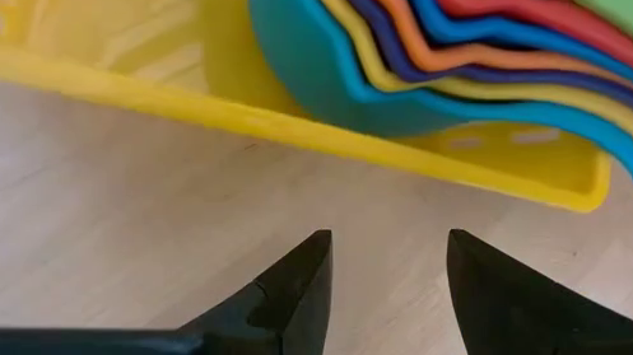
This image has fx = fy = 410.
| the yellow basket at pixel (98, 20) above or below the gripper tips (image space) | above |
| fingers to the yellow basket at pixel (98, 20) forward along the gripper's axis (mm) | 19 |
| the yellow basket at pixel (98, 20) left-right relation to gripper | left |
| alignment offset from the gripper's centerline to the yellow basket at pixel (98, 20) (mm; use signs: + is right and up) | -77, 56 |
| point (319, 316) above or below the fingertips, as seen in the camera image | below |
